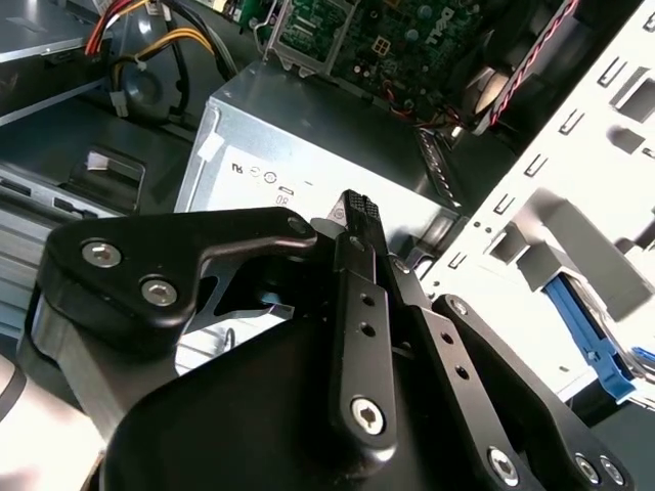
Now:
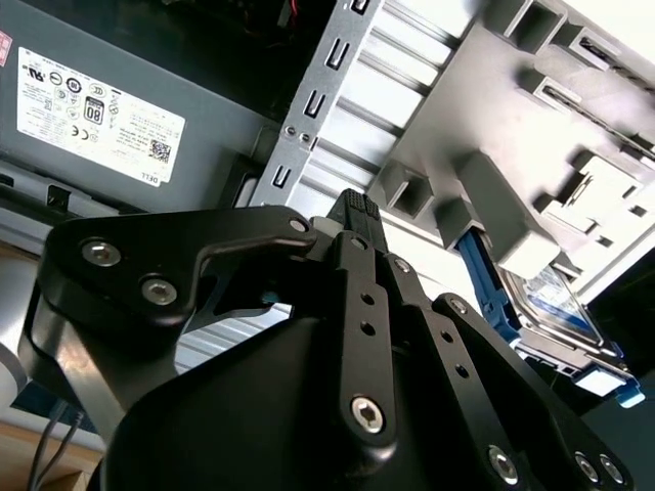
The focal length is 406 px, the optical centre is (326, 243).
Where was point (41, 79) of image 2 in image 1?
[241, 172]
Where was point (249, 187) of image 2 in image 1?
[423, 267]
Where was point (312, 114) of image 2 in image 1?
[500, 211]
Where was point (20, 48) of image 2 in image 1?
[229, 146]
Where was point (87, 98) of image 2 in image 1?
[280, 188]
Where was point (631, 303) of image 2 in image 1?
hidden
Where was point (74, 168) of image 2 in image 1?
hidden
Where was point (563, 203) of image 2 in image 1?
[643, 248]
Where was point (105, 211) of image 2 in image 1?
hidden
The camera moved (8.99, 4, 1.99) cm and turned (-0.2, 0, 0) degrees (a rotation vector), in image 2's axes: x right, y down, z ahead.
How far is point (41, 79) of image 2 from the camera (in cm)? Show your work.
In image 1: (241, 172)
Lens distortion: small
With the camera's turn undone = (241, 172) rotated by (0.2, 0, 0) degrees = (241, 171)
Disparity in x = 241 − 41 = 200 px
Pixels from centre = 241 − 326 = -85 px
Depth = (focal length × move right − pixels from centre × move ahead) ÷ disparity = (406 × 8.99 − (-85) × 1.99) ÷ 200 = (3649.94 − (-169.15)) ÷ 200 = 3819.09 ÷ 200 = 19.1 cm
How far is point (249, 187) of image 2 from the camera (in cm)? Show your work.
In image 1: (423, 267)
Lens distortion: small
With the camera's turn undone = (423, 267) rotated by (0.2, 0, 0) degrees = (423, 266)
Disparity in x = 423 − 249 = 174 px
Pixels from centre = 423 − 326 = 97 px
Depth = (focal length × move right − pixels from centre × move ahead) ÷ disparity = (406 × 8.99 − 97 × 1.99) ÷ 174 = (3649.94 − 193.03) ÷ 174 = 3456.91 ÷ 174 = 19.9 cm
